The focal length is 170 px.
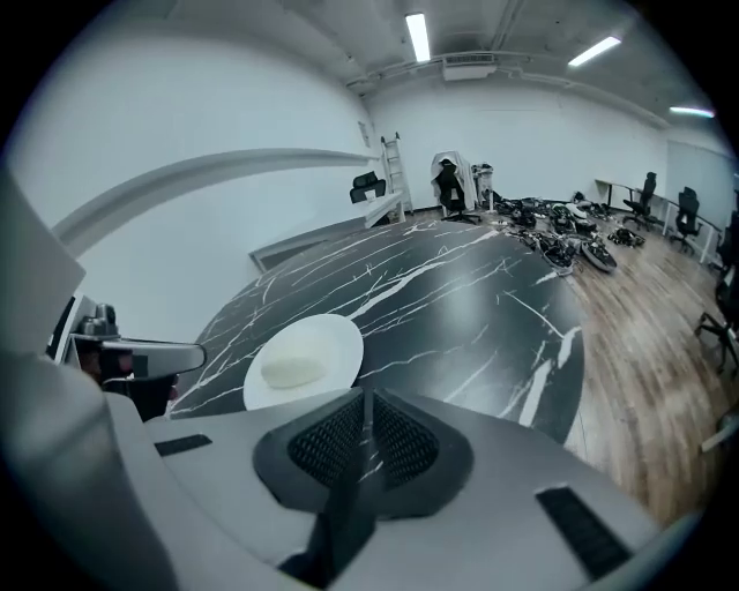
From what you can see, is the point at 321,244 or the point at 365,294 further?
the point at 321,244

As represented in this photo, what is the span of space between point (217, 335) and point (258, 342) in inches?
6.96

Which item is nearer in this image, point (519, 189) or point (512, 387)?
point (512, 387)

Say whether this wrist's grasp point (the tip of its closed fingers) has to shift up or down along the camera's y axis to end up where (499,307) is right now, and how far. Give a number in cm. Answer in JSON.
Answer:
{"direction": "up", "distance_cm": 4.2}

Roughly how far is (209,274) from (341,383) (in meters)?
1.268

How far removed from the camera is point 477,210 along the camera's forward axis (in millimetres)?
2714

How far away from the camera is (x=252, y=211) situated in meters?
1.143

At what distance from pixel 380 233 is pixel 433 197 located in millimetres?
3923

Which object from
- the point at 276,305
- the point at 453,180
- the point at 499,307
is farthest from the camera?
the point at 453,180

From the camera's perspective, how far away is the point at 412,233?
1.490 ft

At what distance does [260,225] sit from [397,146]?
3.650 m

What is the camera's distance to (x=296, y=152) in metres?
1.419

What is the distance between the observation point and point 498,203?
2.581m

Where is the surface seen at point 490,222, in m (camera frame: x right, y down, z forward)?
(1.817, -1.159, 2.251)

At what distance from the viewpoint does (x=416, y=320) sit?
19.8 cm

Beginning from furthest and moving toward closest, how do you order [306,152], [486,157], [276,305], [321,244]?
[486,157], [306,152], [321,244], [276,305]

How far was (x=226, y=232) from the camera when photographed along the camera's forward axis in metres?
0.974

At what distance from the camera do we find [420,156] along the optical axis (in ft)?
10.236

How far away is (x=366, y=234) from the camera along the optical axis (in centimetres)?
57.2

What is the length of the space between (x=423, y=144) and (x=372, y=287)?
14.321 feet

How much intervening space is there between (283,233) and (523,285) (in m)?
1.554

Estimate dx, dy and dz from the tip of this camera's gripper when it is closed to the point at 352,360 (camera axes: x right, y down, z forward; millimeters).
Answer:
(-11, 9, 59)

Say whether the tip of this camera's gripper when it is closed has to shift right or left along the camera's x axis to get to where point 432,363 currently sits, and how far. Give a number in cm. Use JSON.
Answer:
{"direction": "right", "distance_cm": 6.3}

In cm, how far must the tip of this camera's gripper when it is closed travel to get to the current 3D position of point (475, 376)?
9.6

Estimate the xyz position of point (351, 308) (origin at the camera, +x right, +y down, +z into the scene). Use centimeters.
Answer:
(-2.9, 1.6, 25.1)

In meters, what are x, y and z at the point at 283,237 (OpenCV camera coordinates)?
(-0.614, -0.423, 1.108)

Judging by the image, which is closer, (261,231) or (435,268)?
(435,268)
